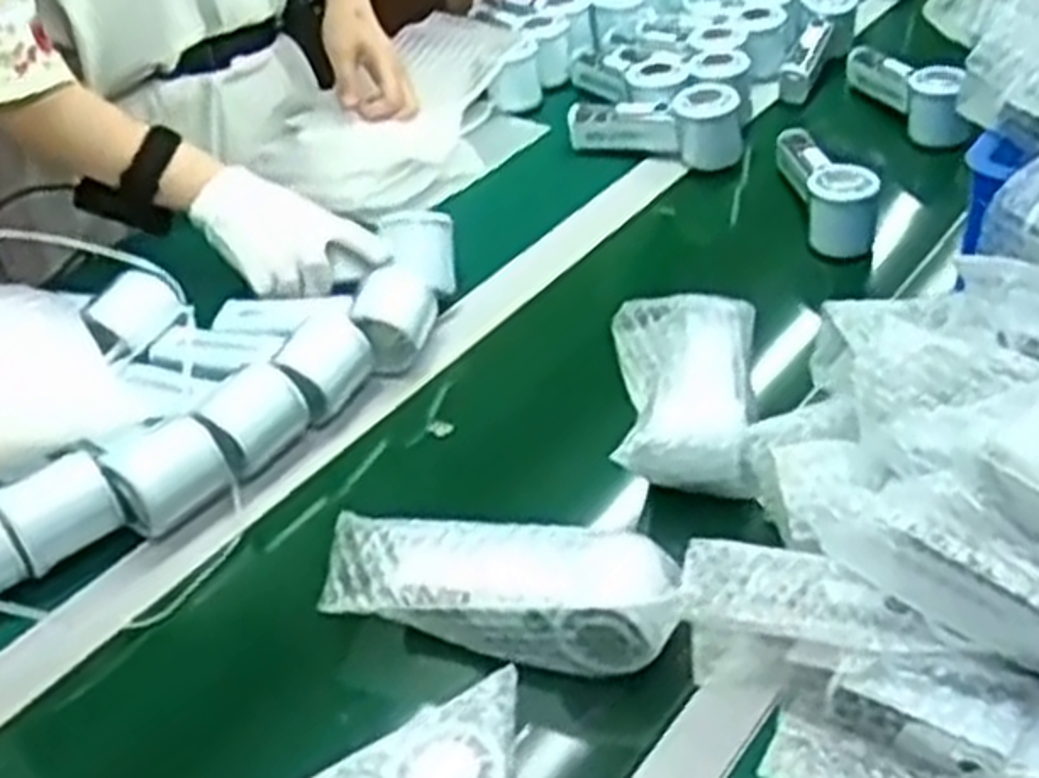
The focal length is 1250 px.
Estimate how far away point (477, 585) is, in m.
0.685
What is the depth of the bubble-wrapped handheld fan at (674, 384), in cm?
85.4
